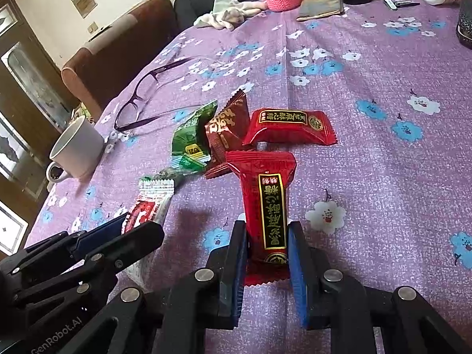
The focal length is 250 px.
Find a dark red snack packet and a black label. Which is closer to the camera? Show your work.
Dark red snack packet: at (295, 127), depth ≈ 17.7 cm
Black label: at (271, 186), depth ≈ 11.4 cm
Compare the depths: 11.4 < 17.7
Answer: black label
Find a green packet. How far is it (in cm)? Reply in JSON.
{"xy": [189, 141], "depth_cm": 20.7}
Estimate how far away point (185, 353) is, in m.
0.044
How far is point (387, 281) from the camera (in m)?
0.106
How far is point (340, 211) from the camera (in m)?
0.143
